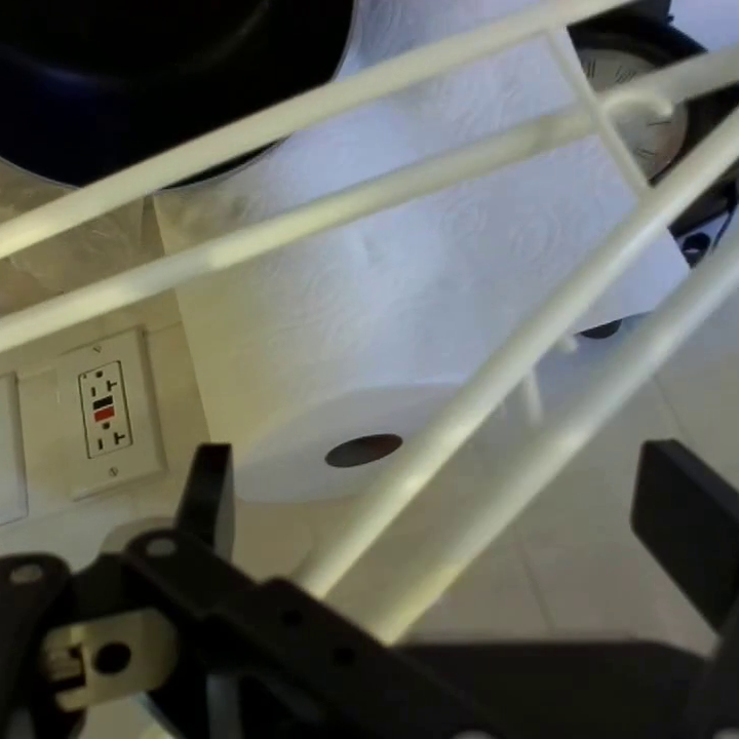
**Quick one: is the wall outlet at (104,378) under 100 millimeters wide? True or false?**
true

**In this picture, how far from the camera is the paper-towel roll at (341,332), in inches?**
Its depth is about 13.8 inches.

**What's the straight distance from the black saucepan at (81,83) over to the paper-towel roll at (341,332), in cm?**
roughly 20.0 centimeters

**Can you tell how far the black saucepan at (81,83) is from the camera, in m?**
Roughly 0.404 meters from the viewpoint.

